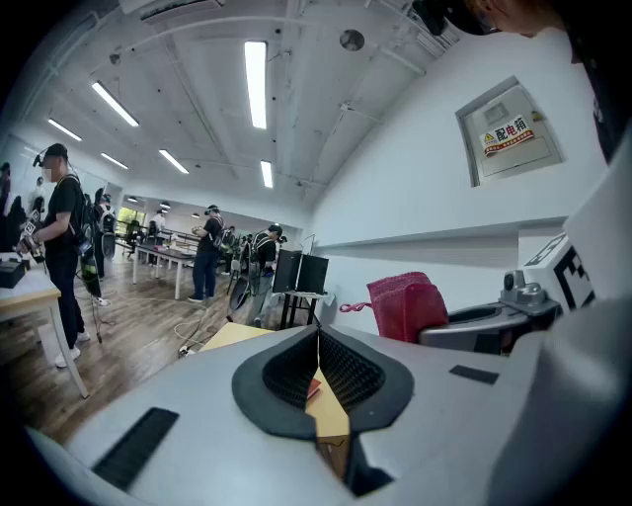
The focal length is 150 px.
Question: How much distance separates the camera from the surface at [381, 200] in m? Number only.
Answer: 1.31

Question: Which is closer to where the photo was taken from, the surface at [278, 324] or the surface at [382, 307]?
Answer: surface at [382, 307]

Question: Which is nearer in depth, the surface at [297, 288] or the surface at [201, 155]?
Answer: surface at [297, 288]

Question: Estimate how far from the lens the surface at [196, 275] is. Report lengths in m. Number only.
Answer: 2.17

